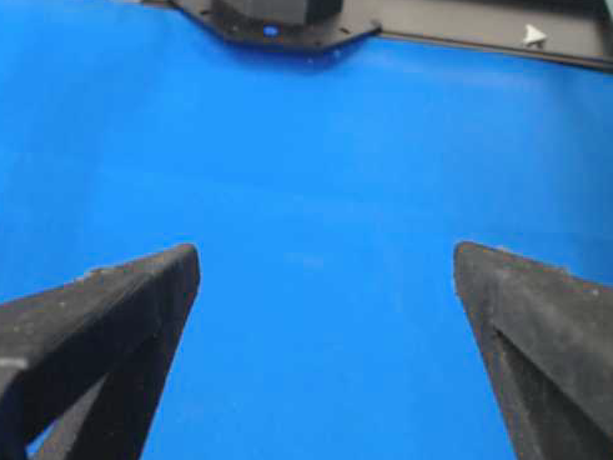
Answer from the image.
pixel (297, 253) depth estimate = 55.4 centimeters
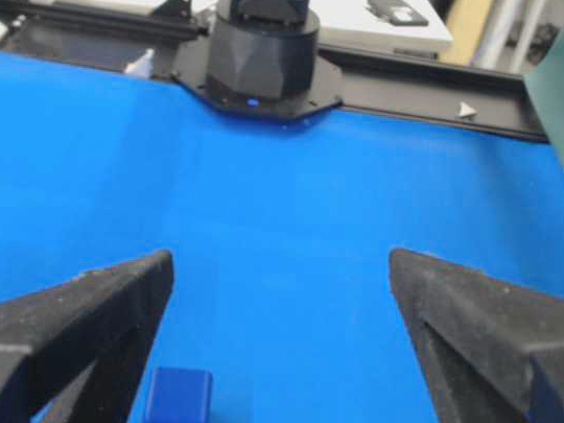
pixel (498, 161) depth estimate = 78.0 centimeters
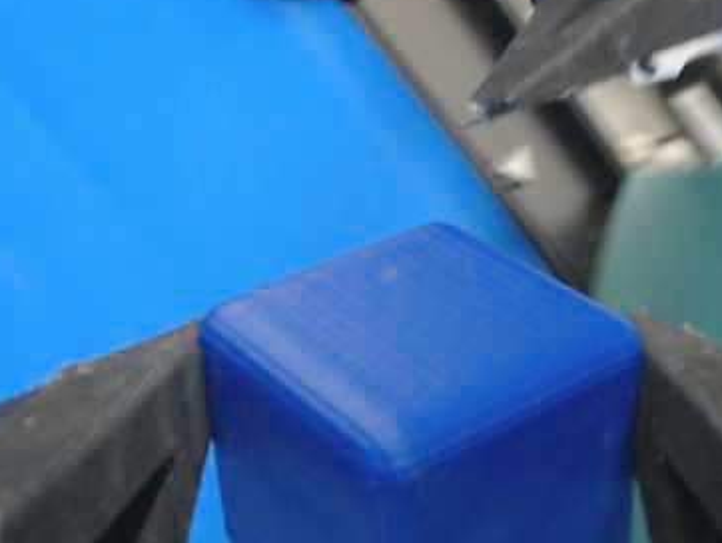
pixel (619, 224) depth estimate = 92.2 centimeters
